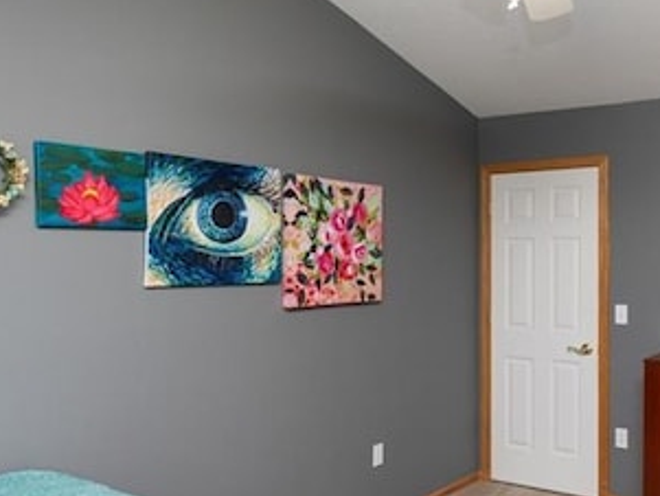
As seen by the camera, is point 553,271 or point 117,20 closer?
point 117,20

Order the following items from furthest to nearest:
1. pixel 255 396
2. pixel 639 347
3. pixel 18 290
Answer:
pixel 639 347
pixel 255 396
pixel 18 290

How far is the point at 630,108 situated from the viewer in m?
3.86

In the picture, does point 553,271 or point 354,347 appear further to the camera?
point 553,271

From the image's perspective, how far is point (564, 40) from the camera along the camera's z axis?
3.35m

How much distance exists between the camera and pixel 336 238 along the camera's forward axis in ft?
11.2

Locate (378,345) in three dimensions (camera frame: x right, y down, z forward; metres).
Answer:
(0.27, 0.52, 3.66)

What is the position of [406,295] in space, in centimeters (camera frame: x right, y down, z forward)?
(44, 27, 387)

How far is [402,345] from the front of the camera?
3816 millimetres

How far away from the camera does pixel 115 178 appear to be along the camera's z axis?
265cm

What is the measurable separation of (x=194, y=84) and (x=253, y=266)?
0.75m

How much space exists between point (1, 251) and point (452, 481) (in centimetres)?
288

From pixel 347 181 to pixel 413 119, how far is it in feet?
2.28

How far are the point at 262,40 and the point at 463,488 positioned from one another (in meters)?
2.82

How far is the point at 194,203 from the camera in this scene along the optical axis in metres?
2.87

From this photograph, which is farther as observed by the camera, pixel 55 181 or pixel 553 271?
pixel 553 271

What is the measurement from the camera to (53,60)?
253 cm

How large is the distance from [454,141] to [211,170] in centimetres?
188

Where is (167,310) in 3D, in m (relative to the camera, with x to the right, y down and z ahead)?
(-0.60, 0.25, 2.79)

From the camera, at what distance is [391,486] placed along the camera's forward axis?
3676 millimetres

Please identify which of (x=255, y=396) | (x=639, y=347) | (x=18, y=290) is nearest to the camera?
(x=18, y=290)

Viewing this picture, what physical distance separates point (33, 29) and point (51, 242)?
673 mm

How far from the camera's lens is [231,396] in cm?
297
